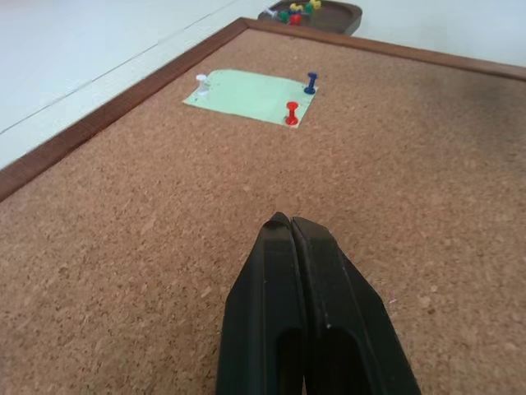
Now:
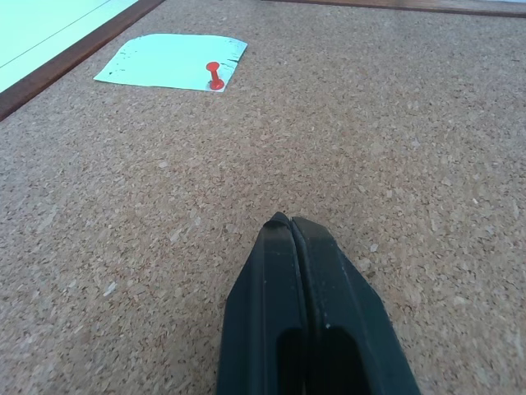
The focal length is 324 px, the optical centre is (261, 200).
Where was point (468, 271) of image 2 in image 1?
[519, 321]
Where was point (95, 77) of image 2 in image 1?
[183, 101]
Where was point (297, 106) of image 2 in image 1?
[364, 150]
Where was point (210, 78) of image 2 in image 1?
[287, 114]
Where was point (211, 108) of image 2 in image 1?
[287, 142]
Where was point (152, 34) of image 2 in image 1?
[231, 64]
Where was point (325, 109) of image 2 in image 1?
[390, 156]
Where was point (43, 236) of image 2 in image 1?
[146, 237]
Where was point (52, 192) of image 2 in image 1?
[151, 199]
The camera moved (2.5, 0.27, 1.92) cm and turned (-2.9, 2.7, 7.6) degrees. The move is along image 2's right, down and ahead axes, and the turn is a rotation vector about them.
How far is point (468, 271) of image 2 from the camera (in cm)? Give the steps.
Same point in image 1: (519, 321)
Lens distortion: small
With the camera's turn undone = (519, 321) rotated by (2.9, -2.7, -7.6) degrees = (503, 267)
Shift in x = 503 - 468 = 35 px
Pixels from centre = 503 - 261 = 242 px
Depth = (focal length * move right - pixels from centre * move ahead) / shift = (324 * 2.5 - 242 * 1.92) / 35 = (810 - 464.64) / 35 = 345.36 / 35 = 9.9 cm
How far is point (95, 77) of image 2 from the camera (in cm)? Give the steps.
Same point in image 1: (183, 101)
Lens distortion: small
With the camera's turn undone = (183, 101) rotated by (2.9, -2.7, -7.6) degrees = (151, 94)
Shift in x = 151 - 95 = 56 px
Pixels from centre = 151 - 261 = -110 px
Depth = (focal length * move right - pixels from centre * move ahead) / shift = (324 * 2.5 - (-110) * 1.92) / 56 = (810 - (-211.2)) / 56 = 1021.2 / 56 = 18.2 cm
